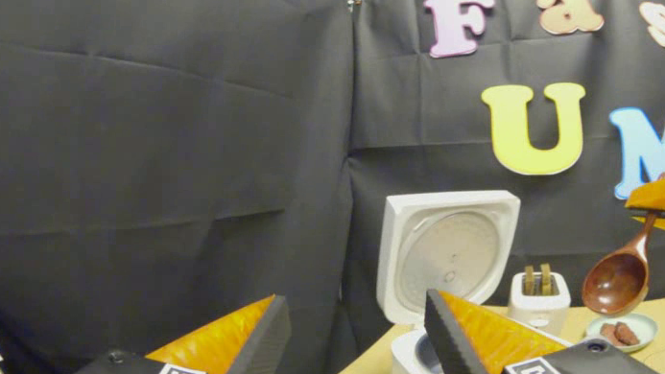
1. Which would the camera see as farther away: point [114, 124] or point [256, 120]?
The farther one is point [256, 120].
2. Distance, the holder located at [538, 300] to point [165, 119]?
Approximately 0.996 m.
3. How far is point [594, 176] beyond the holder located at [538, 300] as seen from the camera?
My estimate is 0.174 m.
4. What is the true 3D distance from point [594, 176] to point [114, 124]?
Around 1.322 m.
